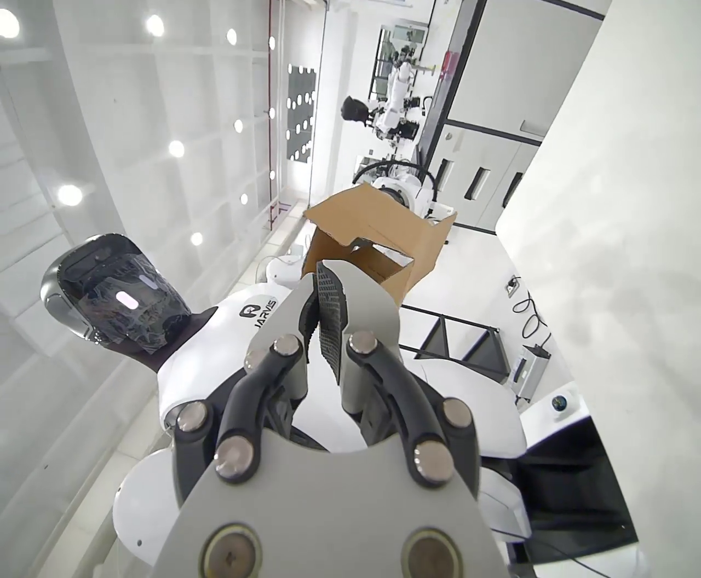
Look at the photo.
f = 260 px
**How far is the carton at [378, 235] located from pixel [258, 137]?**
Roughly 6.81 meters in a straight line.

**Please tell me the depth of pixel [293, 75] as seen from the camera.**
Depth: 5.68 meters.

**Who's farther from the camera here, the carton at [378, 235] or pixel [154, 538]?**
That's pixel [154, 538].

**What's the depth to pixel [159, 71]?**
3.64 meters.

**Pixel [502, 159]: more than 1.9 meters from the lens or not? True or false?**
false

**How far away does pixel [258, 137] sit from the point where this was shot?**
It's roughly 5.90 meters from the lens.

